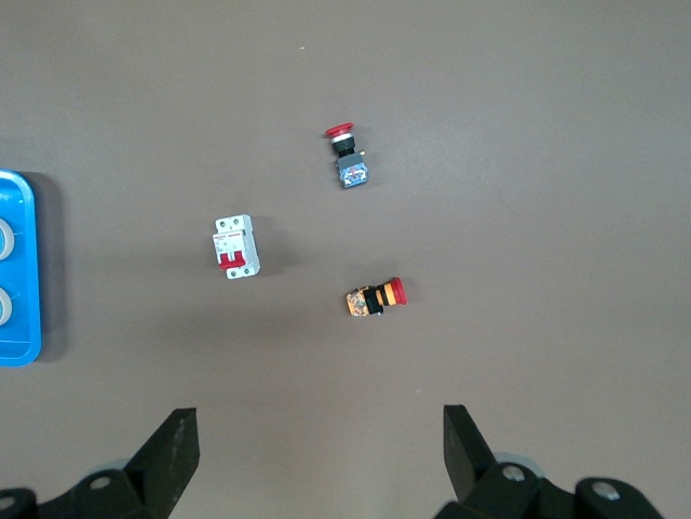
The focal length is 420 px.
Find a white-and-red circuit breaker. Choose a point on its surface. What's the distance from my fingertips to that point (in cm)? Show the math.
Where the fingertips would meet: pixel (320, 413), depth: about 16.4 cm
White-and-red circuit breaker: pixel (235, 247), depth: about 50.5 cm
Ahead = object depth - fingertip depth = 50.5 - 16.4 = 34.1 cm
Right of the fingertips: about -12.4 cm
Down from the fingertips: about -7.7 cm
Straight-line distance = sqrt(ahead^2 + right^2 + down^2) = sqrt(34.1^2 + (-12.4)^2 + (-7.7)^2) = 37.1 cm
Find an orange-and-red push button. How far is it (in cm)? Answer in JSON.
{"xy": [376, 298], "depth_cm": 55.6}
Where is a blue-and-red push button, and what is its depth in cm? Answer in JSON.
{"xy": [348, 158], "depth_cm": 52.7}
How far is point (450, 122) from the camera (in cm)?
54.9
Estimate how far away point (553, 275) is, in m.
0.580
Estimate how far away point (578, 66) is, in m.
0.539
